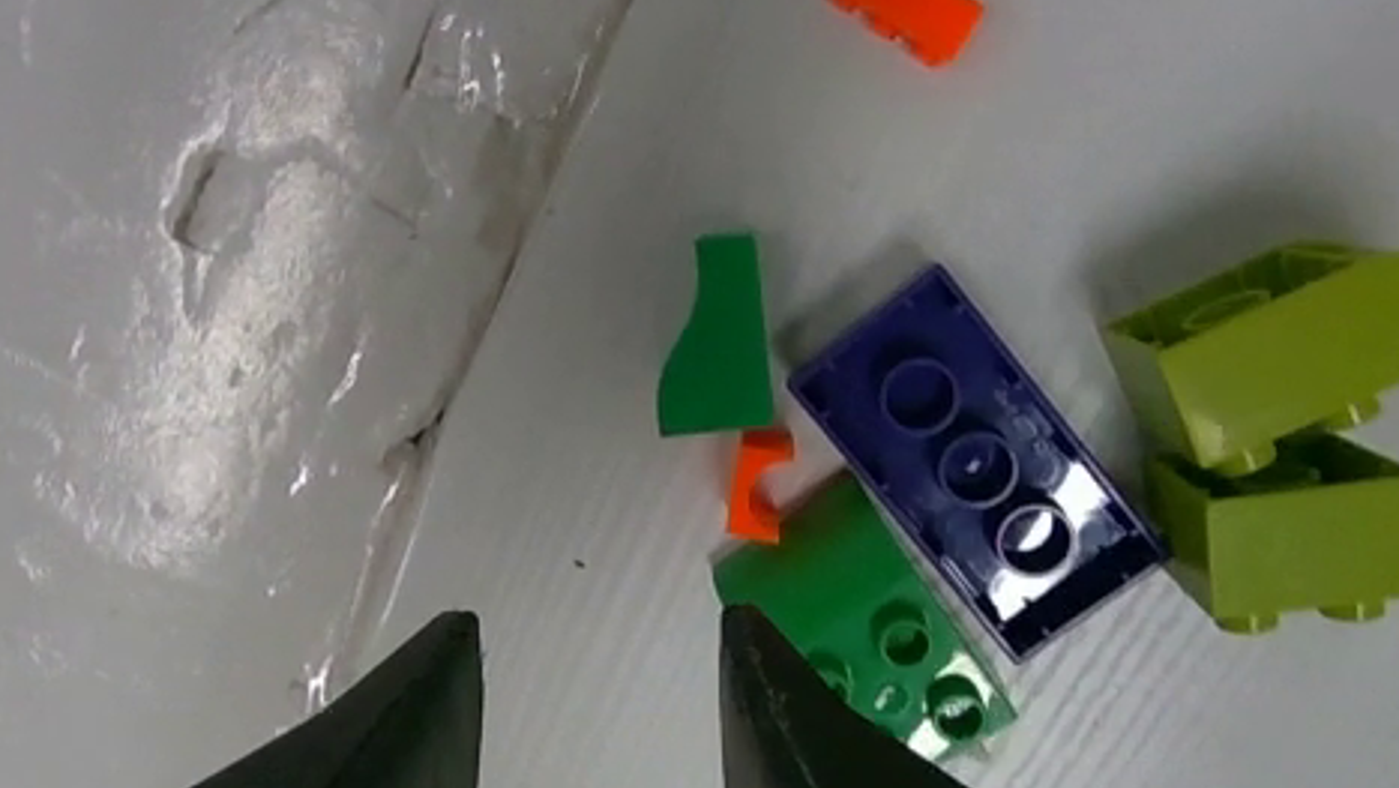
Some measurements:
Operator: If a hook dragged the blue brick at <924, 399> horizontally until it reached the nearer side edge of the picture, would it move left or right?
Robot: right
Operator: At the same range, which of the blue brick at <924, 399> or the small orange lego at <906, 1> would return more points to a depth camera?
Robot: the blue brick
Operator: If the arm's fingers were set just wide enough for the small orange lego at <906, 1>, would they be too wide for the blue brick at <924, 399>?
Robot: no
